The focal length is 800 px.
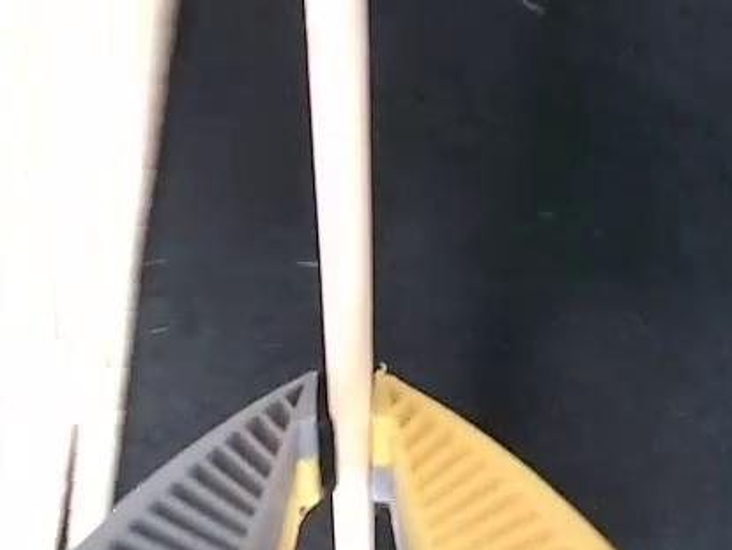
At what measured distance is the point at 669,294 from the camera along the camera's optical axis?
6.10 inches

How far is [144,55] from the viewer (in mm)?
144

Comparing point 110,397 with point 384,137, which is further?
point 110,397

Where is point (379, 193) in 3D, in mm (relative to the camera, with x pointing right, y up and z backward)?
(2, 15, -151)

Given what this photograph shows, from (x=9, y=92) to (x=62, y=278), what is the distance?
3.6 cm

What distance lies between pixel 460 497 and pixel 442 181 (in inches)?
2.61

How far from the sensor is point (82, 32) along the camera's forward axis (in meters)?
0.14

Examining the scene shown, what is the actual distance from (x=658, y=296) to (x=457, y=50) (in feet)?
0.20

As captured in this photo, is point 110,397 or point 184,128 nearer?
point 184,128

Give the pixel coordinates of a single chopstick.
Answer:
[329,124]

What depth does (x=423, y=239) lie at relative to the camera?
154 millimetres

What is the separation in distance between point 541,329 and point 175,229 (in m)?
0.07

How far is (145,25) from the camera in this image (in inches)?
5.60

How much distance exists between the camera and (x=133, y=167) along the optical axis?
152 millimetres

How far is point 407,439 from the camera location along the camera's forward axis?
11.6 centimetres

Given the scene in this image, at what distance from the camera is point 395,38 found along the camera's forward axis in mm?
140

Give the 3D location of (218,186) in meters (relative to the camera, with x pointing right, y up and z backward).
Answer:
(-0.028, 0.017, -0.152)
